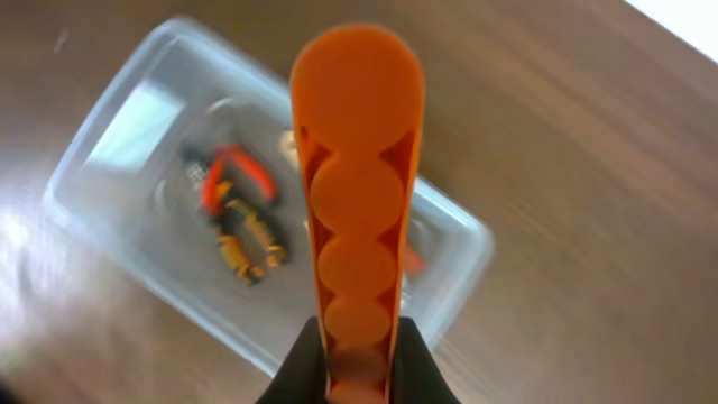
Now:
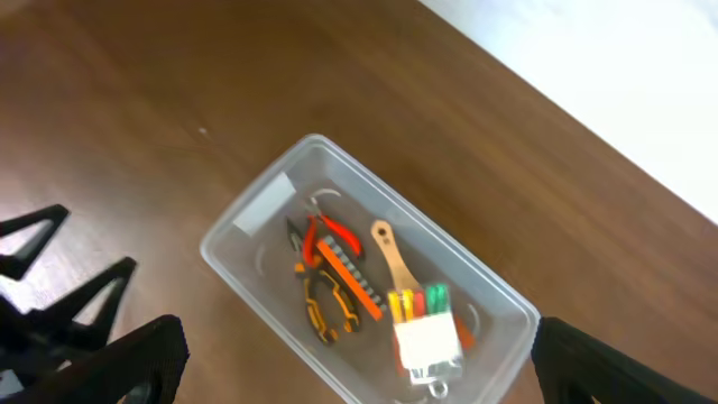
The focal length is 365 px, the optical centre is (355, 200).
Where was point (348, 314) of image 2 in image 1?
[269, 247]
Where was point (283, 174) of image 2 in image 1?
[147, 81]
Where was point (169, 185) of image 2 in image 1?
[34, 117]
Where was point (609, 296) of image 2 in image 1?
[586, 192]
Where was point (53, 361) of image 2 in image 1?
out of view
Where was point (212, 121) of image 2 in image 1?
[70, 23]
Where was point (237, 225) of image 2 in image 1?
[99, 158]
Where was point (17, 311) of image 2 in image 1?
out of view
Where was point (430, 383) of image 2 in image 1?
hidden
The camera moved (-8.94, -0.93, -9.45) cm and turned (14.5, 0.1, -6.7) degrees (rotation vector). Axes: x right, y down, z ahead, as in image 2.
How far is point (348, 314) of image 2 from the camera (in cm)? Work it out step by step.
In image 1: (269, 247)
Lens distortion: small
With the camera's turn undone = (269, 247) rotated by (-14.5, -0.1, 6.7) degrees = (252, 335)
Parallax in x = 252 - 348 = -96 px
Pixels from centre = 252 - 355 = -103 px
Depth = (focal length · move right - pixels from centre · move ahead) / parallax = (365 · (-8.94) - (-103) · (-9.45)) / (-96) = (-3263.1 - 973.35) / (-96) = -4236.45 / (-96) = 44.1 cm
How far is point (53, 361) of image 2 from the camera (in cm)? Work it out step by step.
In image 1: out of view, so can't triangulate
Depth ≈ 27.6 cm
